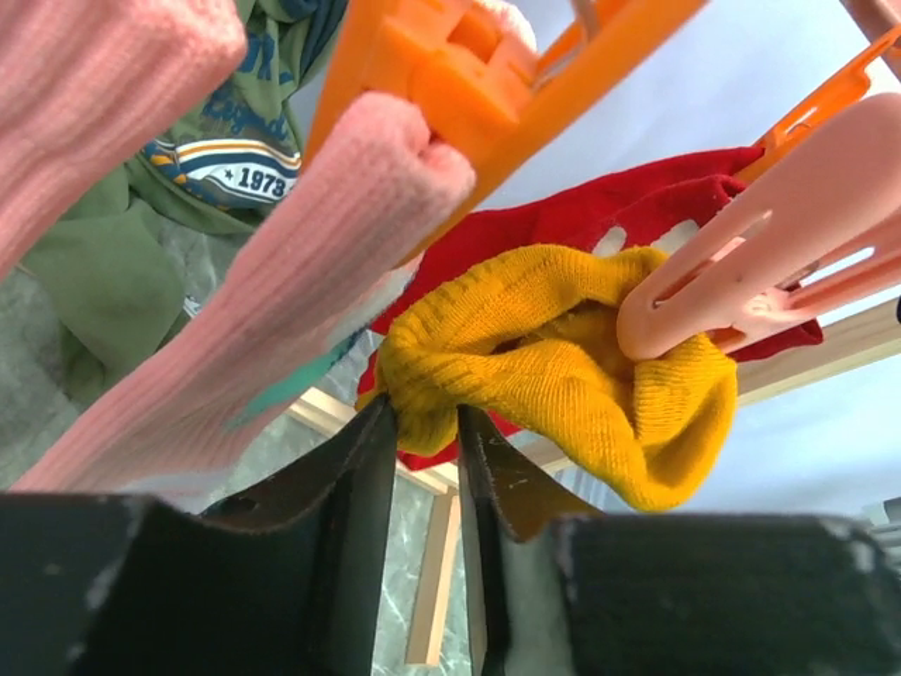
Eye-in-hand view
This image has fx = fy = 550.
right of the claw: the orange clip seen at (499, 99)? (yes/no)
yes
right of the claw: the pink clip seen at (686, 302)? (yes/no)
yes
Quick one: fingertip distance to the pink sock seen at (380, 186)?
93mm
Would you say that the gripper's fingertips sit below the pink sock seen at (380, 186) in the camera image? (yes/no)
yes
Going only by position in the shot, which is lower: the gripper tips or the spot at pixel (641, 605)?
the spot at pixel (641, 605)
